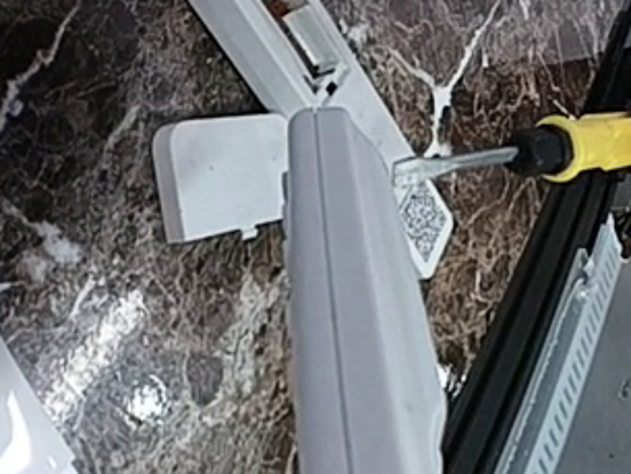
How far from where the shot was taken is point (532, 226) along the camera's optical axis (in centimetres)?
40.9

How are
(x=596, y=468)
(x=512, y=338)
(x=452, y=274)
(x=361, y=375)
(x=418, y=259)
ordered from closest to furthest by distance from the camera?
(x=361, y=375), (x=418, y=259), (x=452, y=274), (x=512, y=338), (x=596, y=468)

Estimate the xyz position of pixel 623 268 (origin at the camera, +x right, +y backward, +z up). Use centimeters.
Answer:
(24.7, -53.4, -2.4)

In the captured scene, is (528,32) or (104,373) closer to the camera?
(104,373)

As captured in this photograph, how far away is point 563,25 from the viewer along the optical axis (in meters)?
0.472

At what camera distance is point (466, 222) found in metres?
0.350

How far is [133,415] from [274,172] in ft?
0.299

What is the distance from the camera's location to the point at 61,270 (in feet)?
0.616

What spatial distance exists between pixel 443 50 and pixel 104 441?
0.813 ft

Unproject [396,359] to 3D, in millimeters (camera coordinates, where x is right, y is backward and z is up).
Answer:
(10, -89, -16)

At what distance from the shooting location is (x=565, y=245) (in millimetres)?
449

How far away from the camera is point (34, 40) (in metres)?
0.183

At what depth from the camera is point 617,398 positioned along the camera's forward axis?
1.670 feet

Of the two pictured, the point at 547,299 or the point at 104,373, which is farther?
the point at 547,299

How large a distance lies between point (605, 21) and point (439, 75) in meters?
0.300

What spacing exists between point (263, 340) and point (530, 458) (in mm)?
226

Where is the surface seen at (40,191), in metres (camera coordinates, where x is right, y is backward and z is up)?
(-0.075, -0.184, 0.013)

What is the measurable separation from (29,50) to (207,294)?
94 millimetres

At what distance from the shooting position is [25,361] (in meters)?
0.177

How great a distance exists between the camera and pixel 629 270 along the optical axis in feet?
1.789

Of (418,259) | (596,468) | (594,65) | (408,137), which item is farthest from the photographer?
(594,65)

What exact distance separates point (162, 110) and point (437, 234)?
0.427 feet

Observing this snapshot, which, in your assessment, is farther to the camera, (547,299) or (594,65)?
(594,65)
